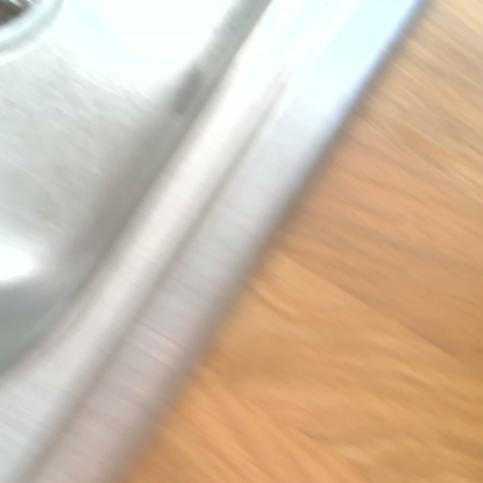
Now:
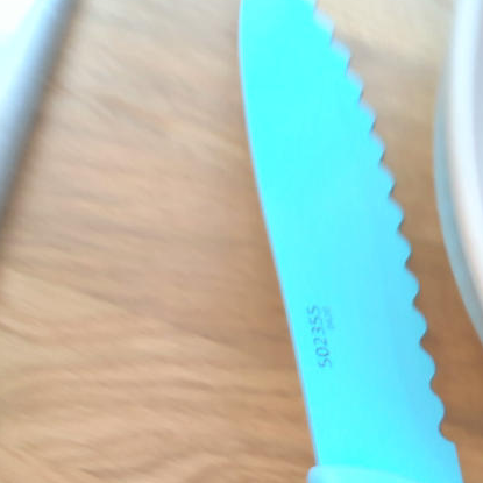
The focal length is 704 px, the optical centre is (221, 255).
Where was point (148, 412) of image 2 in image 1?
[370, 396]
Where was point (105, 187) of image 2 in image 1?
[382, 203]
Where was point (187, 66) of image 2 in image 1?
[480, 114]
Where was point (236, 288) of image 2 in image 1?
[469, 312]
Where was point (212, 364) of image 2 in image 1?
[432, 369]
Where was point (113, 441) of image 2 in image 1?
[336, 413]
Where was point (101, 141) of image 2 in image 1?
[389, 162]
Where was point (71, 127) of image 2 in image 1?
[366, 144]
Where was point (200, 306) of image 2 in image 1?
[435, 320]
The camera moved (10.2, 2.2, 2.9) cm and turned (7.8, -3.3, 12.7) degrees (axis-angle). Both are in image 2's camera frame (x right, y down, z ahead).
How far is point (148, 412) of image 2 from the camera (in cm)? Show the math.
Match in image 1: (370, 396)
Lens distortion: small
With the camera's turn undone = (370, 396) rotated by (-7.8, 3.3, -12.7) degrees = (458, 458)
Disparity in x = 458 − 148 = 310 px
Pixels from centre = 458 − 221 = 237 px
Depth = (focal length × move right − pixels from centre × move ahead) ÷ disparity = (704 × 10.2 − 237 × 2.9) ÷ 310 = (7180.8 − 687.3) ÷ 310 = 6493.5 ÷ 310 = 20.9 cm
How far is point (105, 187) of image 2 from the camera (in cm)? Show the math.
Match in image 1: (382, 203)
Lens distortion: small
With the camera's turn undone = (382, 203) rotated by (-7.8, 3.3, -12.7) degrees = (419, 259)
Disparity in x = 419 − 105 = 314 px
Pixels from centre = 419 − 221 = 198 px
Depth = (focal length × move right − pixels from centre × move ahead) ÷ disparity = (704 × 10.2 − 198 × 2.9) ÷ 314 = (7180.8 − 574.2) ÷ 314 = 6606.6 ÷ 314 = 21.0 cm
